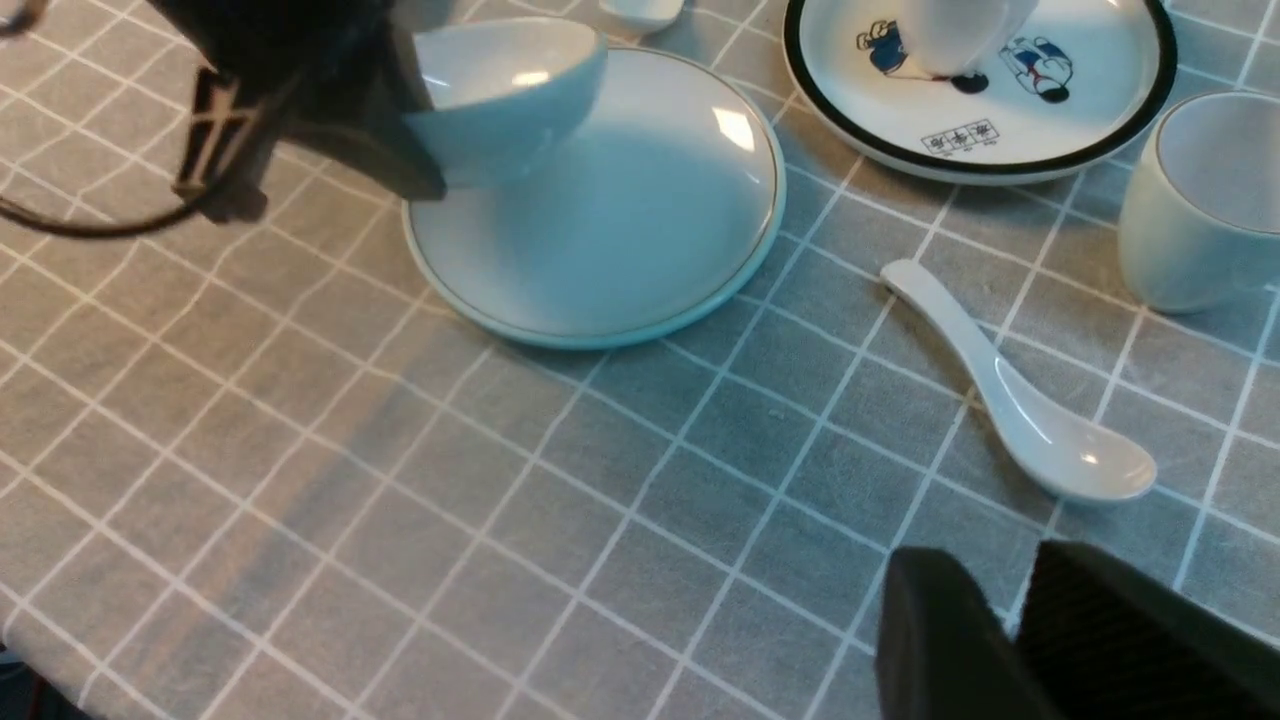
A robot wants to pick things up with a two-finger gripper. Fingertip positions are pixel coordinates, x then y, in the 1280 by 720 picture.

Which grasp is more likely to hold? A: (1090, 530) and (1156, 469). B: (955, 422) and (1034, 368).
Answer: B

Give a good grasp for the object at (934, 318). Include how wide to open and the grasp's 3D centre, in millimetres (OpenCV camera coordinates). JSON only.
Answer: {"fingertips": [[949, 415], [1026, 359]], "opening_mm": 45, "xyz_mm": [140, 4, 387]}

